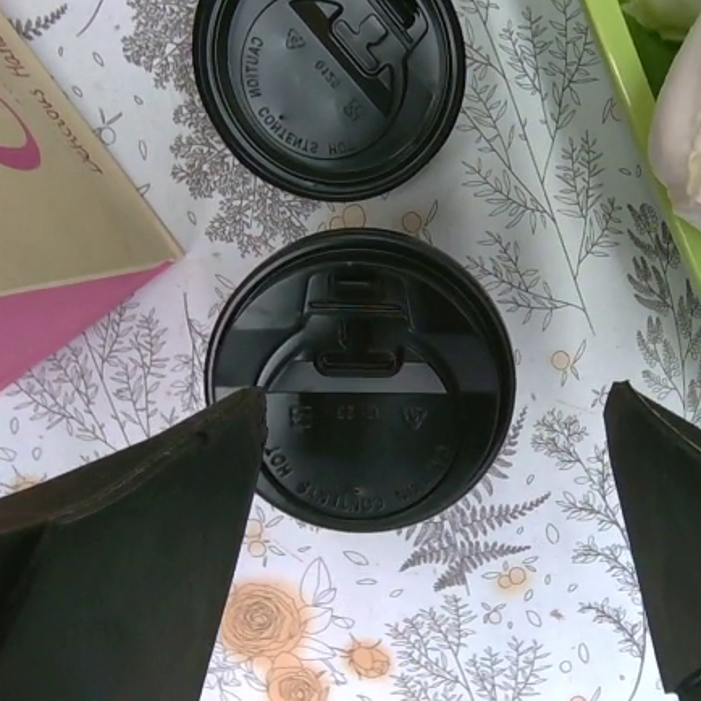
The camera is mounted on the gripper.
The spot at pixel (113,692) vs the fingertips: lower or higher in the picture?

The spot at pixel (113,692) is lower in the picture.

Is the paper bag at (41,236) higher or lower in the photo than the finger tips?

In the photo, the paper bag at (41,236) appears higher than the finger tips.

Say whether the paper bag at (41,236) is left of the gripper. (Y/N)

Y.

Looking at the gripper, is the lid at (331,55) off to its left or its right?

The lid at (331,55)? left.

